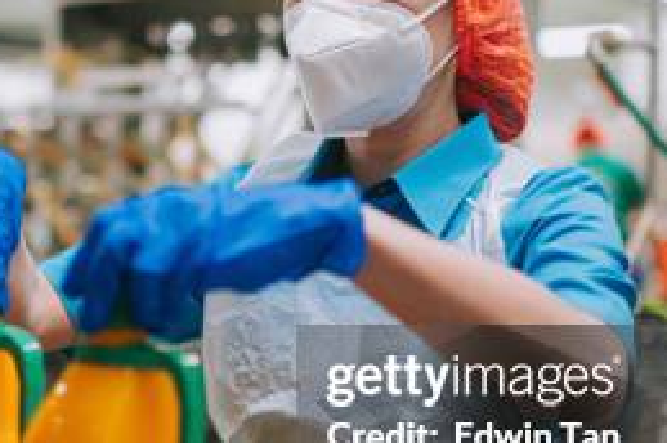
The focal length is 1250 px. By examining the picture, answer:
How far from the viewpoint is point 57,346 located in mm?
1089

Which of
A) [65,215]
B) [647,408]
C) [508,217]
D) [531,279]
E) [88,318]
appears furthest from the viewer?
[65,215]

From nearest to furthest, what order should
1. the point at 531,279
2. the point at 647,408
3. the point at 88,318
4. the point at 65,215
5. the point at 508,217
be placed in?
the point at 88,318, the point at 531,279, the point at 508,217, the point at 647,408, the point at 65,215

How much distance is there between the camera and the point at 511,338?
83 centimetres

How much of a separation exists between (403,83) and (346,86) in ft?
0.16

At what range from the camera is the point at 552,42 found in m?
11.4

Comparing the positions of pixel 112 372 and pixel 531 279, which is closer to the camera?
pixel 112 372

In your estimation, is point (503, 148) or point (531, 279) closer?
point (531, 279)

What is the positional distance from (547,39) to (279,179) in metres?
10.2

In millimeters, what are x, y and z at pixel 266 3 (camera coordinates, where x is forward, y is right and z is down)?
(3551, -190, -615)

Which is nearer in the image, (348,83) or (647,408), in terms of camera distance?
(348,83)

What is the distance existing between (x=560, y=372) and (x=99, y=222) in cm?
38

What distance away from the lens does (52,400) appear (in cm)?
67

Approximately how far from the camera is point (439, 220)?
3.49ft

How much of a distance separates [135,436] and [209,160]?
305cm

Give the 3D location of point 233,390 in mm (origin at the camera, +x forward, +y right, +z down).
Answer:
(1119, -90, 151)

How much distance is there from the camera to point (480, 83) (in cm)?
116

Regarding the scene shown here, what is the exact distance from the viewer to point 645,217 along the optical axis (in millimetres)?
2240

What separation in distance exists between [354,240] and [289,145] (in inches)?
21.5

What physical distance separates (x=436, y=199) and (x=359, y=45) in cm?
15

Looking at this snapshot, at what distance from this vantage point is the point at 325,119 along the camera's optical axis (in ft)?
3.61

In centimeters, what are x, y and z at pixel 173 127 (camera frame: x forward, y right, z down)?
(368, -47, -28)

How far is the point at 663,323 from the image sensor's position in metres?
2.65
